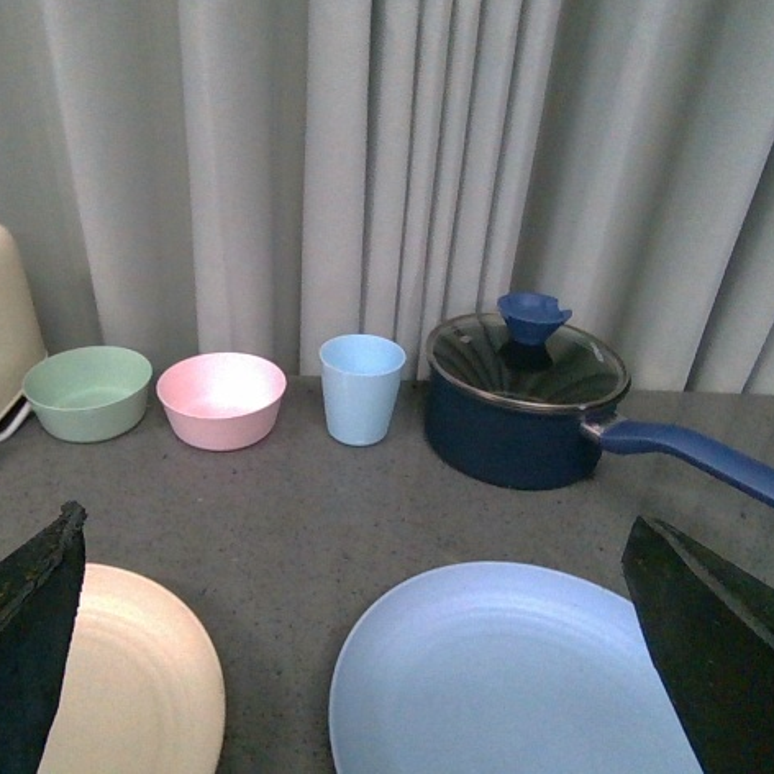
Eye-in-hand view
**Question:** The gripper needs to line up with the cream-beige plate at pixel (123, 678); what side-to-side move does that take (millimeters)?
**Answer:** Left 108 mm.

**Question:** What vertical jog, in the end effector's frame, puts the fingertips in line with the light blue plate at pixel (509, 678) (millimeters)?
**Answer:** Down 271 mm.

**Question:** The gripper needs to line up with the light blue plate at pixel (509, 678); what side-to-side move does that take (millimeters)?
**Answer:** Right 118 mm.

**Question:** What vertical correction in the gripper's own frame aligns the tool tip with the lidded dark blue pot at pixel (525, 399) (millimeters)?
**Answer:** Down 188 mm.

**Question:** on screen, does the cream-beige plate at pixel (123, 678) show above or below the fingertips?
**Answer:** Below.

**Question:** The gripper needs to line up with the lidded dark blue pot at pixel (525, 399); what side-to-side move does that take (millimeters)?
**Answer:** Right 167 mm.

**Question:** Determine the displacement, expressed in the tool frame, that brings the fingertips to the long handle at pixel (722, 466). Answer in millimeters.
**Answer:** Right 269 mm / down 186 mm / forward 266 mm.

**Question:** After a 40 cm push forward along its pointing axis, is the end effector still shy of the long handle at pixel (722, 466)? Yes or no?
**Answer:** No.

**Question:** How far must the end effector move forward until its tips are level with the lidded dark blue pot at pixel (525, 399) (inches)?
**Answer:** Approx. 13.9 in.

